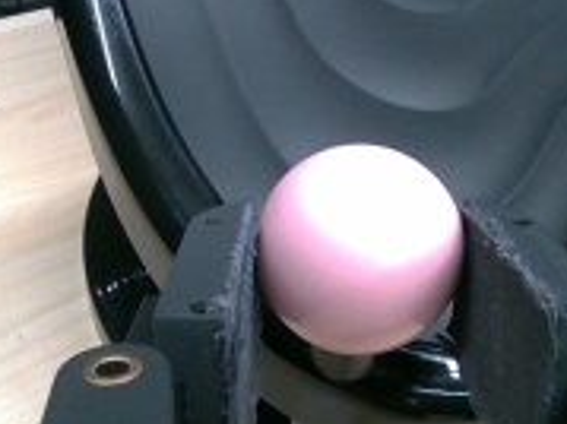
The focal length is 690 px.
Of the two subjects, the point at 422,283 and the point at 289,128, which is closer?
the point at 422,283

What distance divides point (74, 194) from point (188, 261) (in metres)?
0.24

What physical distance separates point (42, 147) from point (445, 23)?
22.2cm

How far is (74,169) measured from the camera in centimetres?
32.0

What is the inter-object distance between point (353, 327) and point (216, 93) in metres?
0.07

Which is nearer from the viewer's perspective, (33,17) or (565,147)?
(565,147)

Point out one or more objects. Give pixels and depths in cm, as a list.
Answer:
- pink ball (359, 248): 8.3 cm

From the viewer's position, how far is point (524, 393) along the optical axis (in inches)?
3.00

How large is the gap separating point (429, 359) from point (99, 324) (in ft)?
0.57

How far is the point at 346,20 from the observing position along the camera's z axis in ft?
0.54

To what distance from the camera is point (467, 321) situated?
0.304 feet

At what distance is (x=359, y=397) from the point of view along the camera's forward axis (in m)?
0.10

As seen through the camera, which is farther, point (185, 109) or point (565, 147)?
point (565, 147)

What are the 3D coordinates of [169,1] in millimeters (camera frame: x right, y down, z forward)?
(-24, -44, 145)

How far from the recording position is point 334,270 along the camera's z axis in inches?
3.26

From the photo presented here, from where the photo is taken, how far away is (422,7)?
17.3 cm

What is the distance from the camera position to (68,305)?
25.9 cm

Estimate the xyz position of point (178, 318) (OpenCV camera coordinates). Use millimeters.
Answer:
(-11, 11, 70)
